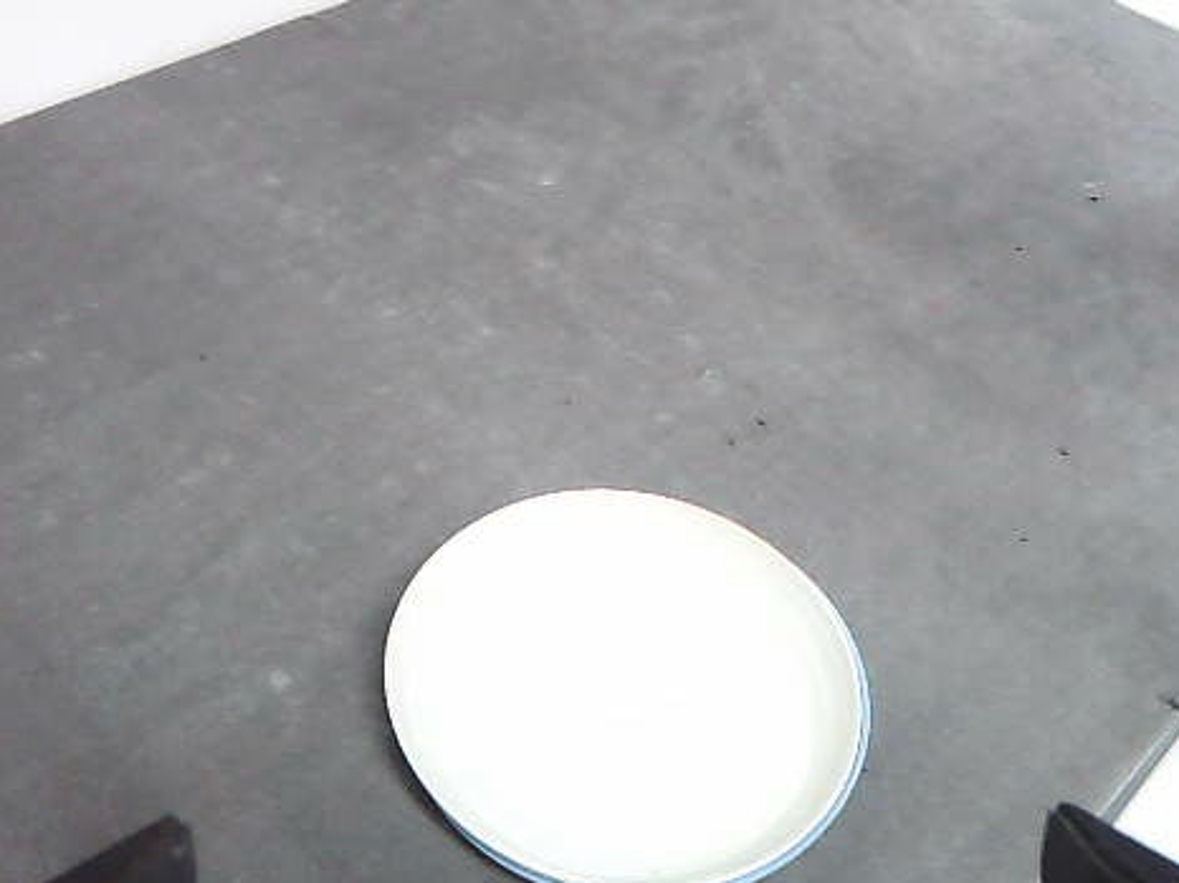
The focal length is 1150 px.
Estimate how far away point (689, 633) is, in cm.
52.6
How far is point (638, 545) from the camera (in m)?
0.56
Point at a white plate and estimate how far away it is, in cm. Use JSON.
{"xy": [631, 691], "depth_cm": 51.0}
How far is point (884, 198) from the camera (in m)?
0.78
